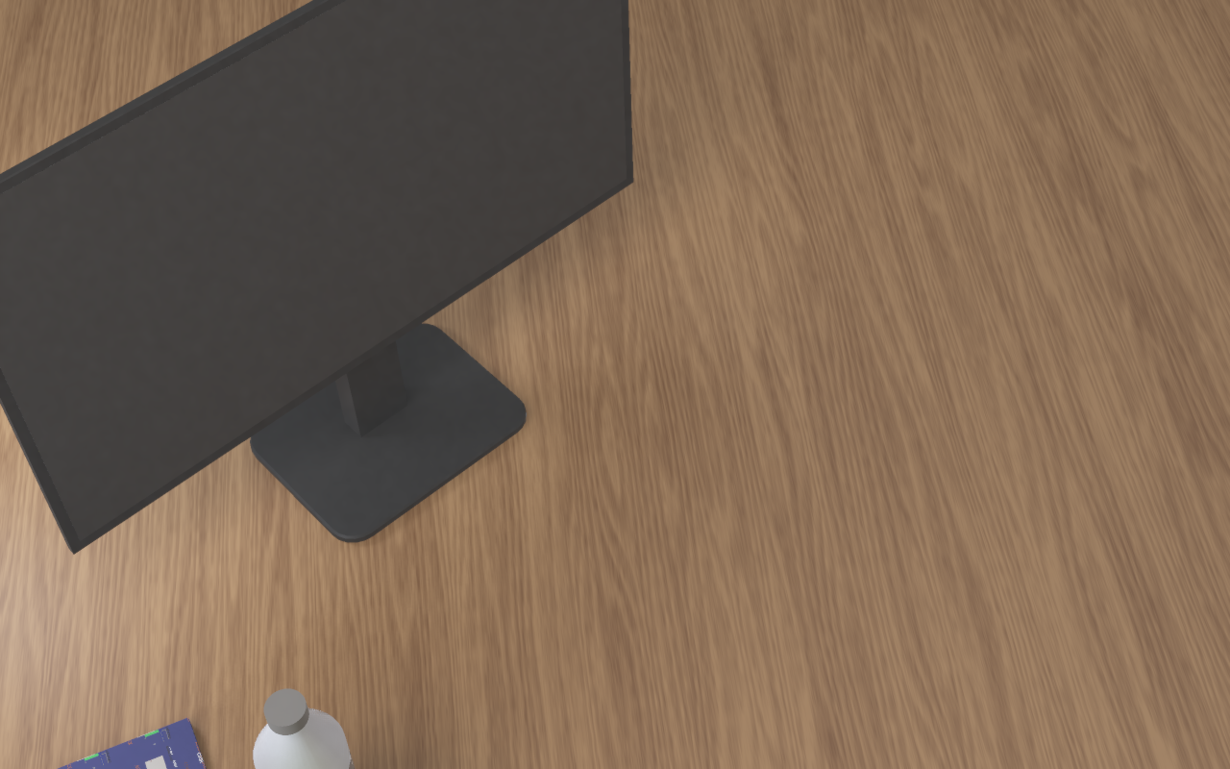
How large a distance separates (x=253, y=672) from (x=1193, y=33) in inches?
48.79

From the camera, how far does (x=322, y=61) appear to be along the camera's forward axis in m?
1.338

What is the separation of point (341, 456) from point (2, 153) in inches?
23.11

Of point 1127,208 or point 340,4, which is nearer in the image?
point 340,4

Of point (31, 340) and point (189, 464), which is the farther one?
point (189, 464)

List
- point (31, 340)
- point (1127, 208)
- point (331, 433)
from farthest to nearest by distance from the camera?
point (1127, 208), point (331, 433), point (31, 340)

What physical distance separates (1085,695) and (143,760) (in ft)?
2.539

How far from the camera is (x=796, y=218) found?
184.6cm

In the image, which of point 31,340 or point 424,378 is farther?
point 424,378

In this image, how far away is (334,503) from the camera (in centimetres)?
162.5

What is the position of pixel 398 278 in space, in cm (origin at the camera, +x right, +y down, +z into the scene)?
(-18.7, -9.1, 155.4)

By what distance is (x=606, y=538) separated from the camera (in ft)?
5.264

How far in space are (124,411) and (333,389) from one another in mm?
320

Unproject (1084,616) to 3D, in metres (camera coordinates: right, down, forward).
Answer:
(0.401, 0.198, 1.540)

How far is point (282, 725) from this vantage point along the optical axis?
1.264m

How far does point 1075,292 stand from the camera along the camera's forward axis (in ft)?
5.813

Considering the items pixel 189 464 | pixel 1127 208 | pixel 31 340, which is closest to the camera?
pixel 31 340

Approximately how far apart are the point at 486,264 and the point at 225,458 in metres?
0.305

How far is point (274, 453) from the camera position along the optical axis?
5.455ft

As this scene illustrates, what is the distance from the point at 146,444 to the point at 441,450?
11.84 inches

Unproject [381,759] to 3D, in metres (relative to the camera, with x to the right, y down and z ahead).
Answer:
(-0.191, 0.306, 1.474)

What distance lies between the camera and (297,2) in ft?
6.846

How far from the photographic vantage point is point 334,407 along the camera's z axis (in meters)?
1.695
